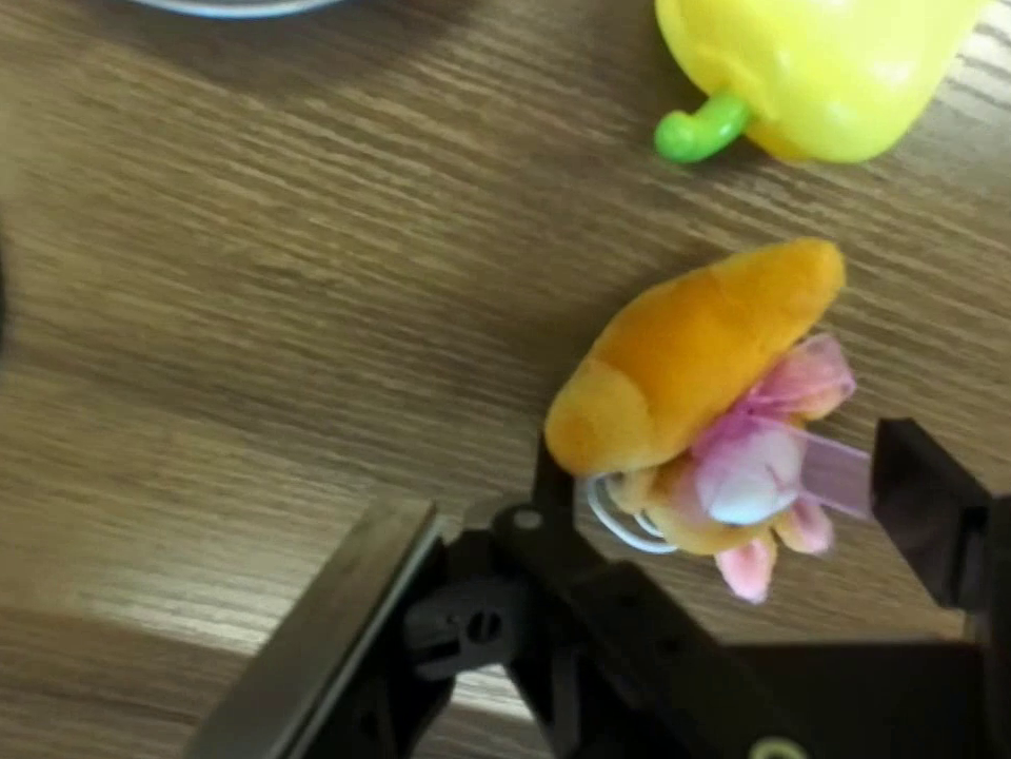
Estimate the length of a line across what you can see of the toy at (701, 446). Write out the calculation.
Physical span ≈ 6.9 cm
Edges: (604, 521), (837, 343)
Span in the image = √((837 − 604)² + (521 − 343)²) = 293 px
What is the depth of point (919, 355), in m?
0.19
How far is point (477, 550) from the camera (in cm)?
11.8
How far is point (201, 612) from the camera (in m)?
0.19
